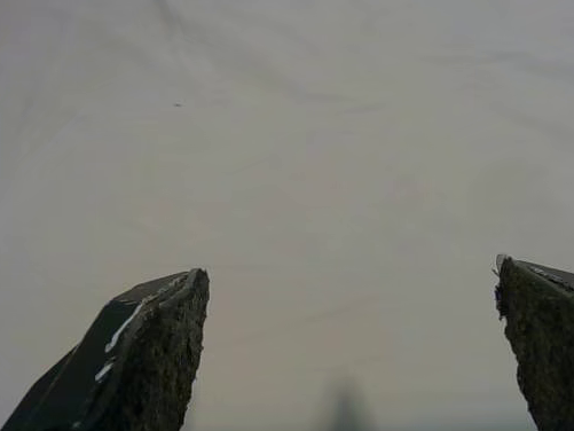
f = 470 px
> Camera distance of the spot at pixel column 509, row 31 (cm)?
33.2 centimeters
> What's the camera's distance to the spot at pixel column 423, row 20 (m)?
0.353 meters
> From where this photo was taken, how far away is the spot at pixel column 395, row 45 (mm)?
334 millimeters
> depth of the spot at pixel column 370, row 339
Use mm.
194 millimeters
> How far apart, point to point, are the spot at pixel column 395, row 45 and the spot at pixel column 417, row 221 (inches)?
6.4 inches
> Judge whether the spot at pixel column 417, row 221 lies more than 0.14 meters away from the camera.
yes
